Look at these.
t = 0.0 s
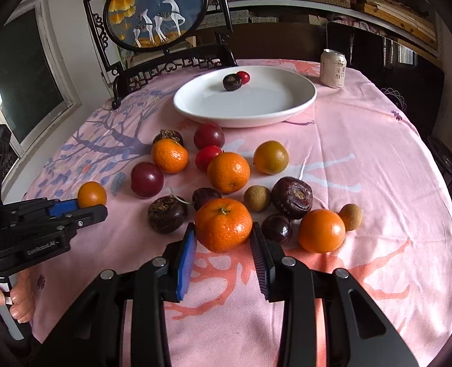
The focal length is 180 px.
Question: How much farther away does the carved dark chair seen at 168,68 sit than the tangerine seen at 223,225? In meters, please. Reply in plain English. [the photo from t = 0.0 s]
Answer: By about 0.359 metres.

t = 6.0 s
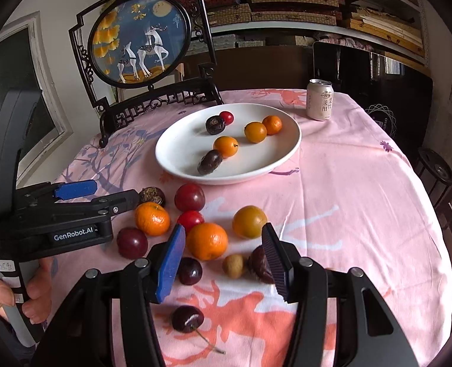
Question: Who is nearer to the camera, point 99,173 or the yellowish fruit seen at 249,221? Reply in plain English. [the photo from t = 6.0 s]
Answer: It's the yellowish fruit seen at 249,221.

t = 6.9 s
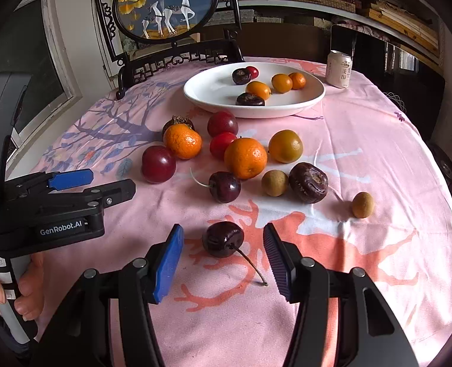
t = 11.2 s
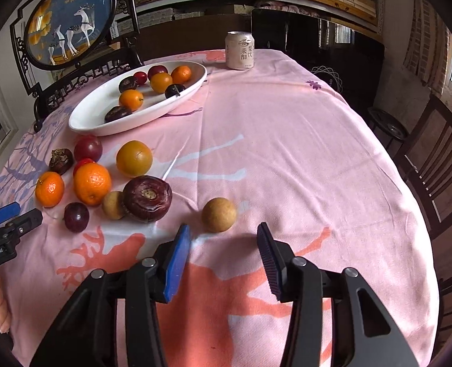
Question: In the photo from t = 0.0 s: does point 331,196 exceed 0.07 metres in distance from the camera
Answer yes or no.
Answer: Yes

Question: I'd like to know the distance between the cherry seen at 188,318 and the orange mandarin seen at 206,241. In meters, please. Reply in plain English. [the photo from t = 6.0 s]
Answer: Around 0.075 metres.

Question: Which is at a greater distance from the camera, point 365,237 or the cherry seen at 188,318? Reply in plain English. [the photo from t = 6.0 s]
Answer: I think point 365,237.

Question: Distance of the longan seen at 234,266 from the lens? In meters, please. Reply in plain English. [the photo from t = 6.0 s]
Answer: Approximately 0.154 metres.

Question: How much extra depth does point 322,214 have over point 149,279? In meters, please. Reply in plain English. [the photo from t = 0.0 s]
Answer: Something like 0.063 metres.

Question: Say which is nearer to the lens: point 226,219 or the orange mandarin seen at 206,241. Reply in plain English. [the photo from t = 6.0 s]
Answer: The orange mandarin seen at 206,241, by the look of it.

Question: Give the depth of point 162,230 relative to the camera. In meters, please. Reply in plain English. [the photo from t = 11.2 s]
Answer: Roughly 0.133 metres.

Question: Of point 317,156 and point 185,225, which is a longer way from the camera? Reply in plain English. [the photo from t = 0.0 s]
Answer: Point 317,156 is further.

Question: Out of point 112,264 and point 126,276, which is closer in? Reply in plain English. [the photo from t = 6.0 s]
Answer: Point 126,276 is nearer.

